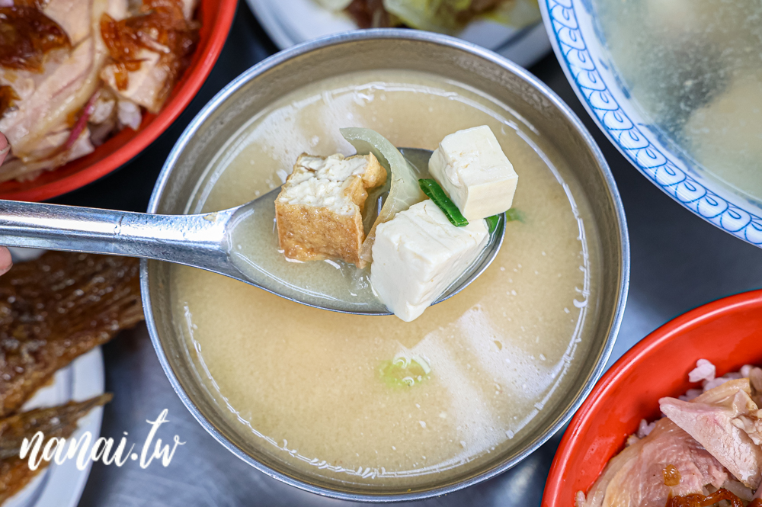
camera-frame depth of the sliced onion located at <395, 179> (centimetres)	15
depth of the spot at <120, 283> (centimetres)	19
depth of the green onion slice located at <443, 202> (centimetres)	15
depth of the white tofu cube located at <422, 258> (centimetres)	13
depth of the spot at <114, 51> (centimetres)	16
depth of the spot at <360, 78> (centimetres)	17
